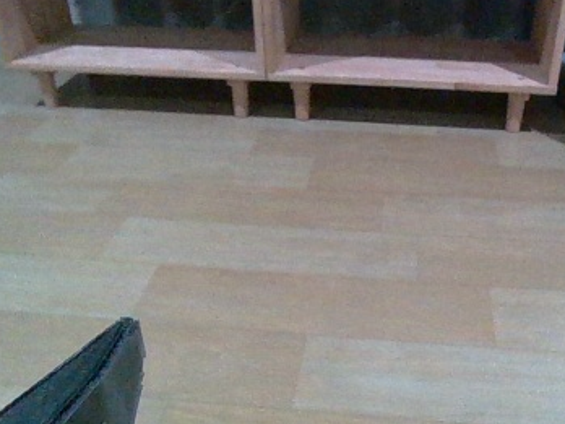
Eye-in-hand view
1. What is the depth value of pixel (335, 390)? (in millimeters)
Around 767 millimeters
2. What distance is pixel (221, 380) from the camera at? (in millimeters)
Around 790 millimeters
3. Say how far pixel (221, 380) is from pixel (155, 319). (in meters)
Around 0.148 meters
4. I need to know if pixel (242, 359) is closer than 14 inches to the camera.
No
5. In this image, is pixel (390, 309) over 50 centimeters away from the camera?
Yes
